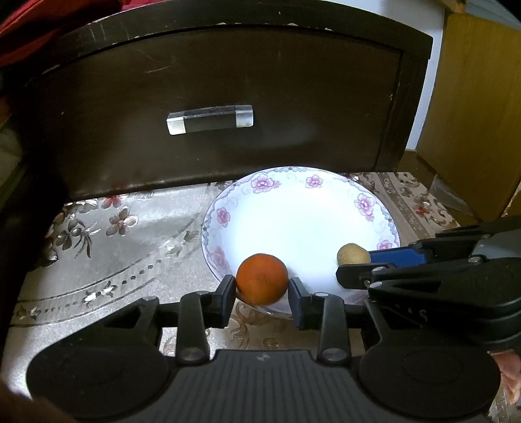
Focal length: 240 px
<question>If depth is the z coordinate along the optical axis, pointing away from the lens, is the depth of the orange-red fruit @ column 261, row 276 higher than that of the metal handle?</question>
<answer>no</answer>
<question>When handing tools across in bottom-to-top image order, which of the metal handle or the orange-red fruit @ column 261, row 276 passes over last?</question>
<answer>the metal handle</answer>
